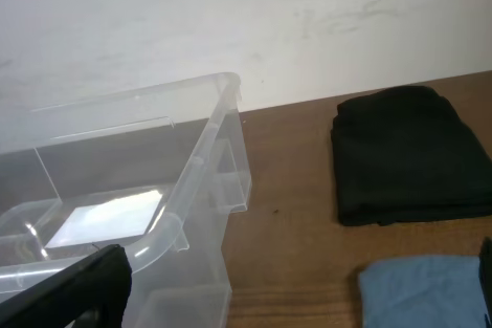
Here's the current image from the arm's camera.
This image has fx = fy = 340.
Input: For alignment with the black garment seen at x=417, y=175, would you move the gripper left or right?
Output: right
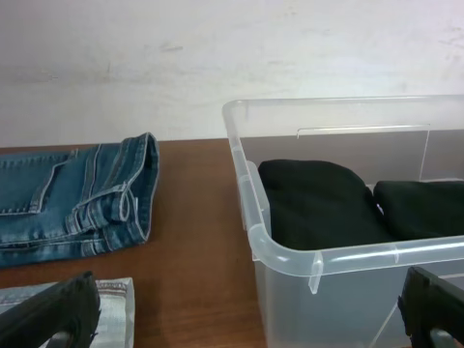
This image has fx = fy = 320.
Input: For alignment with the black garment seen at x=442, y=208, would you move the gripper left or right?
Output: right
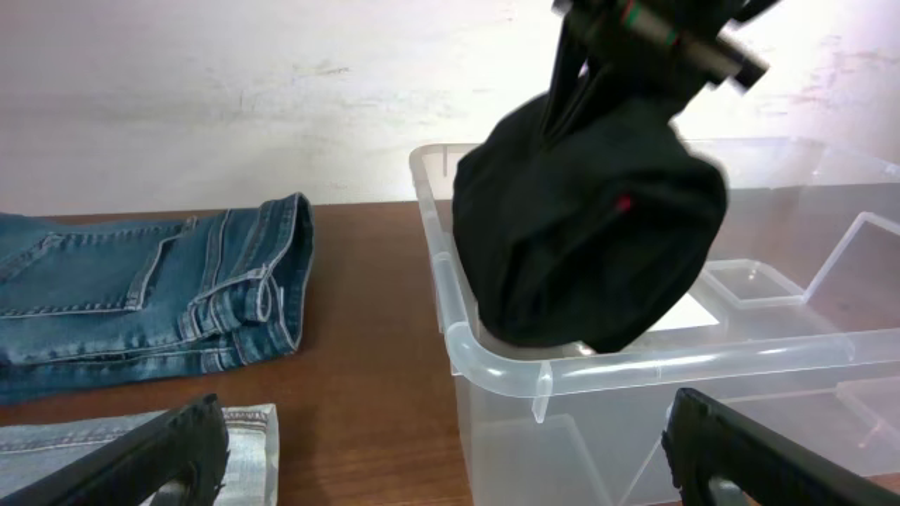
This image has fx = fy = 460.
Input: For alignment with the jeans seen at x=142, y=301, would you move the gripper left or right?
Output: left
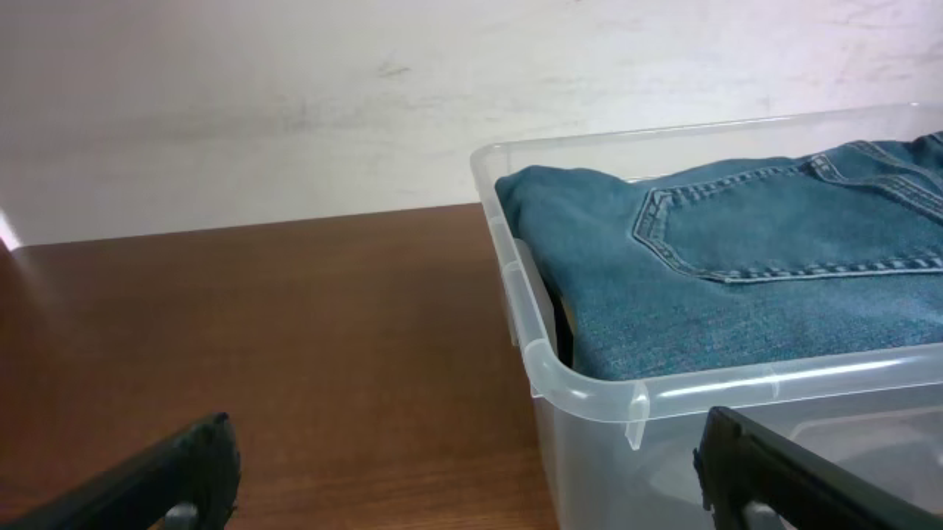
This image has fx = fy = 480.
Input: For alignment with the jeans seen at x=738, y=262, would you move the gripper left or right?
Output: right
